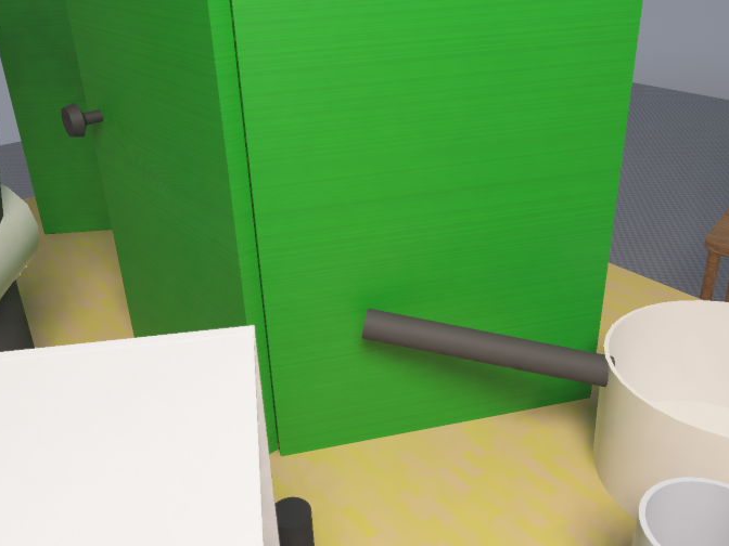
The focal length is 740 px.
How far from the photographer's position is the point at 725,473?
1.455 feet

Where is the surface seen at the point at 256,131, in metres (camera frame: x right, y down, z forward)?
(-0.066, -0.087, 0.453)

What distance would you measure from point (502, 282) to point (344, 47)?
0.692 feet

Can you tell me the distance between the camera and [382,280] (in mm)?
522

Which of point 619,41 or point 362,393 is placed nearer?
point 619,41

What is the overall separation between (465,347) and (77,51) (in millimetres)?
393

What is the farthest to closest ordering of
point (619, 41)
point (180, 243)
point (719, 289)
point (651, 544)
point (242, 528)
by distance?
point (719, 289)
point (180, 243)
point (619, 41)
point (651, 544)
point (242, 528)

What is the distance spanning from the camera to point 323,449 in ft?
1.89

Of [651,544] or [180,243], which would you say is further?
[180,243]

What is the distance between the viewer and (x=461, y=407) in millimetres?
593

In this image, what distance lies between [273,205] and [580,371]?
234 millimetres

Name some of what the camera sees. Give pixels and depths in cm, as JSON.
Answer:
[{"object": "pot", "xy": [695, 382], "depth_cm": 60.1}]

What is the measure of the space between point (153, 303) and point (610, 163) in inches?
15.55

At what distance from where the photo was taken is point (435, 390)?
0.58 metres

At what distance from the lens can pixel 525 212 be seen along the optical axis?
0.53 m

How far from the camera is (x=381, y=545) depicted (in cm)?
48.8

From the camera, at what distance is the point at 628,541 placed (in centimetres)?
48.6

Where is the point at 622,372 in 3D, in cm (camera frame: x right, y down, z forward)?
(19.9, 7.7, 57.7)
